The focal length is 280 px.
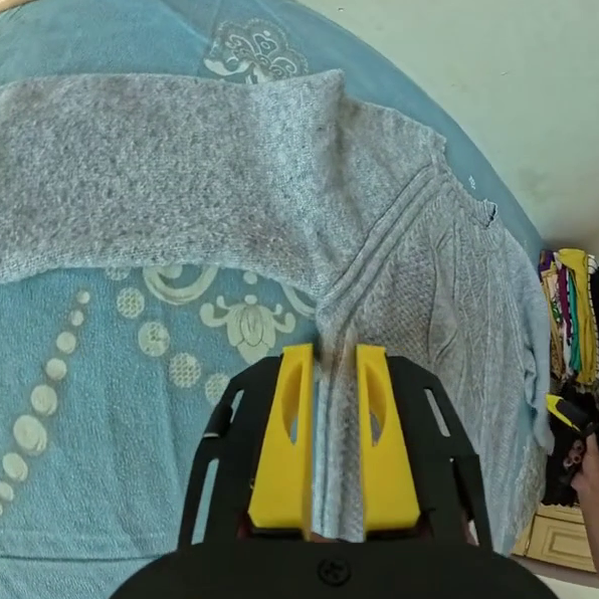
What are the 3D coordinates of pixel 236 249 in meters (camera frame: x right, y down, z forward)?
(-0.034, -0.027, 0.152)

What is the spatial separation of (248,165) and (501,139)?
1.673 feet

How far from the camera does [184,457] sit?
121 mm

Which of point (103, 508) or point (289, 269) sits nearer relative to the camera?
point (103, 508)

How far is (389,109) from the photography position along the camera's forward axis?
25.8cm

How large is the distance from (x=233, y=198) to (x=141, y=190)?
5.1 cm

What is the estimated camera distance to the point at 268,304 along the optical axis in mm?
163

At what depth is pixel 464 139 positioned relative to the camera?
38.5 cm

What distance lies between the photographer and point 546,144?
1.221ft

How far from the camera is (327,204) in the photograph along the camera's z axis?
7.25 inches

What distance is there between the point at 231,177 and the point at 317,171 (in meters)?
0.06

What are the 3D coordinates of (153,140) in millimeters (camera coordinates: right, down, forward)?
(-82, -92, 138)

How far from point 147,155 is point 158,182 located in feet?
0.06

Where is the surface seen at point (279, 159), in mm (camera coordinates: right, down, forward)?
(-14, -91, 176)

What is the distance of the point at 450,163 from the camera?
12.60 inches

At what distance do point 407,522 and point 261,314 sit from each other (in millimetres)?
127

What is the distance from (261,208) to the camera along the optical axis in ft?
0.54

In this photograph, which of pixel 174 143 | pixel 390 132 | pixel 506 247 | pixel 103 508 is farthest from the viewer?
pixel 506 247

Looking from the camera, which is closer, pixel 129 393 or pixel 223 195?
pixel 129 393

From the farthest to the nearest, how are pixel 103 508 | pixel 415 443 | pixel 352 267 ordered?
pixel 352 267 > pixel 103 508 > pixel 415 443

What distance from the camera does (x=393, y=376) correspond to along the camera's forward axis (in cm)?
9.7

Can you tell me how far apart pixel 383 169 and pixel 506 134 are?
0.39 metres

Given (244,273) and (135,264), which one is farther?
(244,273)
